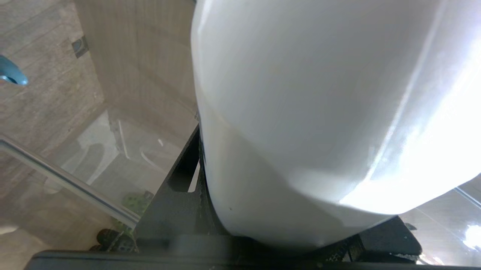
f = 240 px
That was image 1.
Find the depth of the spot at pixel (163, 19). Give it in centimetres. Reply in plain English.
69.7 centimeters or so.
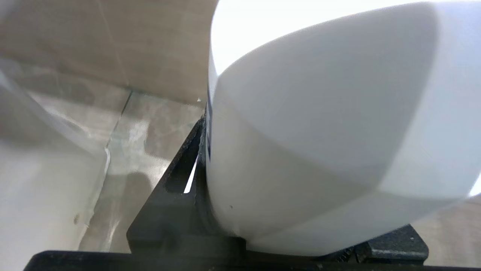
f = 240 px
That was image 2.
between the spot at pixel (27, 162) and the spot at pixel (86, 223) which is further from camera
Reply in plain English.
It would be the spot at pixel (86, 223).
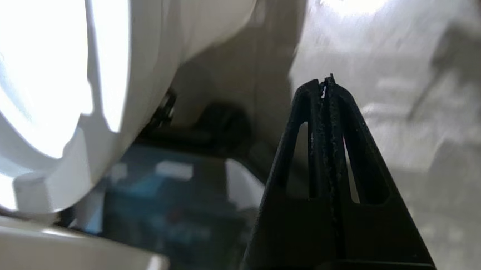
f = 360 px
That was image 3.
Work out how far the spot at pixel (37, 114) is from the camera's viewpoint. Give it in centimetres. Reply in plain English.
51.5 centimeters or so.
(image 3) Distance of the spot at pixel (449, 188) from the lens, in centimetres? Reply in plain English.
Looks like 62.9 centimeters.
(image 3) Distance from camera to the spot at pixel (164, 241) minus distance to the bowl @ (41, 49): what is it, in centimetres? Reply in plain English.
Around 12.6 centimeters deeper.
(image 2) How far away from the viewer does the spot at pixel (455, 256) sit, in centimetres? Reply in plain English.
It's roughly 46.2 centimeters from the lens.
